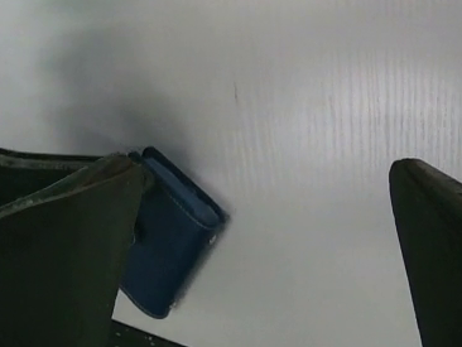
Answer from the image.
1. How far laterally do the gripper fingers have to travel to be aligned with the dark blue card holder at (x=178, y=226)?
Measured sideways from the fingers, the position of the dark blue card holder at (x=178, y=226) is 56 millimetres to the left.
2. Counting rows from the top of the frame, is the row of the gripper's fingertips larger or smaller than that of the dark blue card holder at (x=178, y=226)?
The row number is smaller for the gripper's fingertips.
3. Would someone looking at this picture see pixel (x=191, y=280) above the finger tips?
No.
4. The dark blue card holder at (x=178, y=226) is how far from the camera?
The camera sees the dark blue card holder at (x=178, y=226) at a depth of 298 millimetres.
